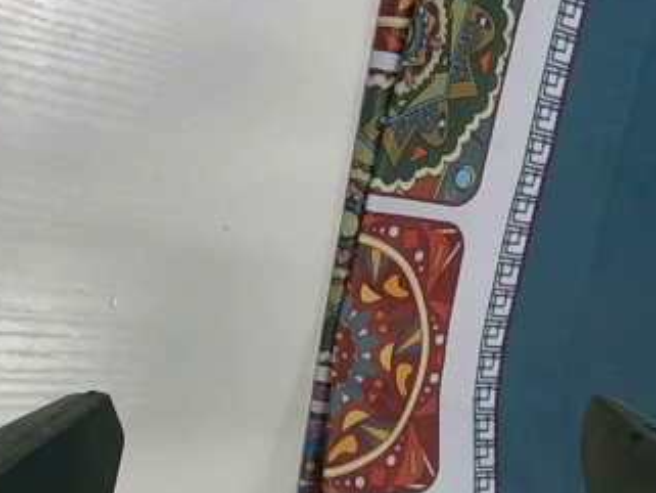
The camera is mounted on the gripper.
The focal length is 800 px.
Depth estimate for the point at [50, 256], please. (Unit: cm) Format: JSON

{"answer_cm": 24.6}

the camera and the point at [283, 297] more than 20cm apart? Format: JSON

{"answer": true}

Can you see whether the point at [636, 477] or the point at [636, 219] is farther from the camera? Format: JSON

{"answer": "point at [636, 219]"}

